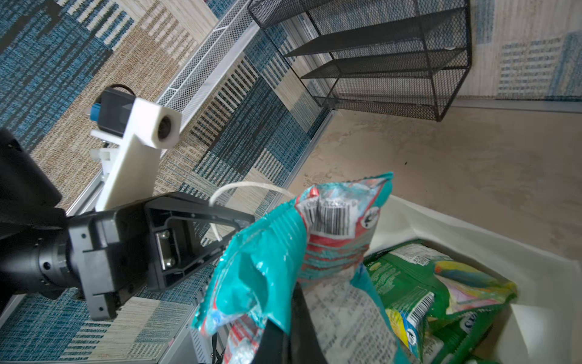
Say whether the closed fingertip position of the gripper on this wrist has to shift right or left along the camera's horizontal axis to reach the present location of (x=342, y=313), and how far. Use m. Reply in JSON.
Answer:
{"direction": "right", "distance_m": 0.025}

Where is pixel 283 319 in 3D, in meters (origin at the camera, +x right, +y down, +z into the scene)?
(-0.001, 0.044, 0.068)

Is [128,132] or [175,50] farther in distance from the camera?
[175,50]

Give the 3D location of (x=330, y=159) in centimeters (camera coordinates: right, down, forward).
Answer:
(12.7, -5.6, 60.4)

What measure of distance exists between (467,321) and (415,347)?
72mm

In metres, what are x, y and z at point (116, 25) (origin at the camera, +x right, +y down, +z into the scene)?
(-0.331, -0.280, 0.396)

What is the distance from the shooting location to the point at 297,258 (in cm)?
7.9

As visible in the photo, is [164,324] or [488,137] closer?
[488,137]

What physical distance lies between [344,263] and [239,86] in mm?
571

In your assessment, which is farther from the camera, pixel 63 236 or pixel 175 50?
pixel 175 50

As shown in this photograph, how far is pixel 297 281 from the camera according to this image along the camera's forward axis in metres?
0.092

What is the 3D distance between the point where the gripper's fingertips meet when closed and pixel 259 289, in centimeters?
2.6

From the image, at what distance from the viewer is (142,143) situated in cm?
15.8

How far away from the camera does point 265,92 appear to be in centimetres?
61.7

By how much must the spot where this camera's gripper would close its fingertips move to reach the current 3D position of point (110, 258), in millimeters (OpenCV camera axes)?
(-109, -5, 33)

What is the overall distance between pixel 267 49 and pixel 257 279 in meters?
0.636

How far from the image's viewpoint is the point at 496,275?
0.717 ft

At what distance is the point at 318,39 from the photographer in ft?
1.644

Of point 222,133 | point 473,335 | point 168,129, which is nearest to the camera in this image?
point 168,129

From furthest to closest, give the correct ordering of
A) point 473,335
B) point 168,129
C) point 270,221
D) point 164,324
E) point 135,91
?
point 164,324, point 135,91, point 473,335, point 168,129, point 270,221

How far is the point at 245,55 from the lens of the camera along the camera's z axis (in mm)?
554

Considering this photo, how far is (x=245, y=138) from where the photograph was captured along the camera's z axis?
622 mm

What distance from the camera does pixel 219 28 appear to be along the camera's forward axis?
474 millimetres

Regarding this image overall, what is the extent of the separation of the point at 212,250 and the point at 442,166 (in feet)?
1.485

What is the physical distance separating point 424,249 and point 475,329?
0.290 feet

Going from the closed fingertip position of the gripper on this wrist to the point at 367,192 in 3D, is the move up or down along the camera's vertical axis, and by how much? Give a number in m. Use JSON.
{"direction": "up", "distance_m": 0.045}
